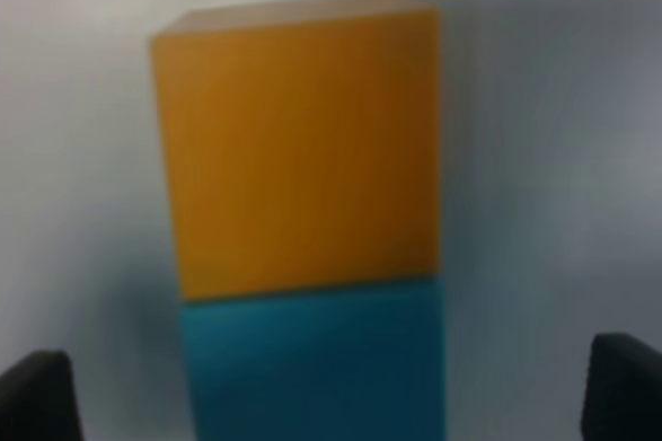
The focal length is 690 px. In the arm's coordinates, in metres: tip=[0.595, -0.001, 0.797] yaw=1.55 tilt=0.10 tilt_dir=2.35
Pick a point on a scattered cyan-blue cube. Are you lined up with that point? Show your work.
Scattered cyan-blue cube: pixel (312, 376)
Spot straight below the gripper: (317, 371)
Gap right in the picture ≈ -0.001 m
Gap up in the picture ≈ -0.001 m
Picture right, in the arm's axes = (cos(yaw), sin(yaw)) = (cos(1.55), sin(1.55)) = (0.021, 1.000)
Picture up, in the arm's axes = (-sin(yaw), cos(yaw)) = (-1.000, 0.021)
Move = gap right × picture right + gap up × picture up = -0.001 × (0.021, 1.000) + (-0.001) × (-1.000, 0.021) = (0.001, -0.001) m
Target = tip + move = (0.595, -0.001) + (0.001, -0.001) = (0.596, -0.002) m
Length of the move = √(0.001² + (-0.001)²) = 0.001 m
Lined up (within 0.02 m)? 0.001 < 0.02, so yes
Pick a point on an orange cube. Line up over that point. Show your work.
Orange cube: pixel (296, 146)
Spot straight below the gripper: (317, 371)
Gap right in the picture ≈ -0.004 m
Gap up in the picture ≈ 0.039 m
Picture right, in the arm's axes = (cos(yaw), sin(yaw)) = (cos(1.55), sin(1.55)) = (0.021, 1.000)
Picture up, in the arm's axes = (-sin(yaw), cos(yaw)) = (-1.000, 0.021)
Move = gap right × picture right + gap up × picture up = -0.004 × (0.021, 1.000) + 0.039 × (-1.000, 0.021) = (-0.039, -0.003) m
Target = tip + move = (0.595, -0.001) + (-0.039, -0.003) = (0.556, -0.004) m
Length of the move = √((-0.039)² + (-0.003)²) = 0.039 m
Lined up already (within 0.02 m)? 0.039 ≥ 0.02, so no
